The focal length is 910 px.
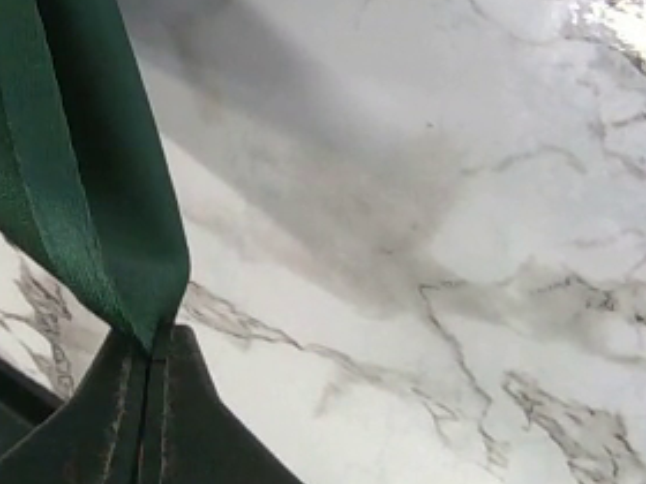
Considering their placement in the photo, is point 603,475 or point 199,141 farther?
point 603,475

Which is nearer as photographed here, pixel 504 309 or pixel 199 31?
pixel 199 31

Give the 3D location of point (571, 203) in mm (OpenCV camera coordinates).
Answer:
(49, -8, 190)

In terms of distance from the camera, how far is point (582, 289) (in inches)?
7.97

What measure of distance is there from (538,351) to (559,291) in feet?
0.061

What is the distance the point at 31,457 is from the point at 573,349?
0.151 m

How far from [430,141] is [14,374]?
164 millimetres

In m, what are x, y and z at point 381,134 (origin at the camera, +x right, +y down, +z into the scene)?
(0.012, -0.022, 0.191)

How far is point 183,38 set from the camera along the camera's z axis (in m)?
0.188

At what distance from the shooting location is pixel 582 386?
0.219 metres

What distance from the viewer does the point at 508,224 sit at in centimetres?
19.7

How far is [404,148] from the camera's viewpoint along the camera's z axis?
192 mm

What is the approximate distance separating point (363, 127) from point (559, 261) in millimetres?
50

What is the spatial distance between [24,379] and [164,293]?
0.486ft

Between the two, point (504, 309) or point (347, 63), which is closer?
point (347, 63)

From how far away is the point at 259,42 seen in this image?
18.5 centimetres

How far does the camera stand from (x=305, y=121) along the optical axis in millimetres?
193

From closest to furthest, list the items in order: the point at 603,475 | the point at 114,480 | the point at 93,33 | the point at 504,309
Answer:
the point at 114,480, the point at 93,33, the point at 504,309, the point at 603,475

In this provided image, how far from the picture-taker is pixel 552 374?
219mm

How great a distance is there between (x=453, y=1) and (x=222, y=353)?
0.117m

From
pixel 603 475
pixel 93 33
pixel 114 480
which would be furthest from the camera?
pixel 603 475

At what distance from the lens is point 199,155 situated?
20.6cm

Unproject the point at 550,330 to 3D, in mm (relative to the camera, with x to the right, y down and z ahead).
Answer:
(50, 20, 212)
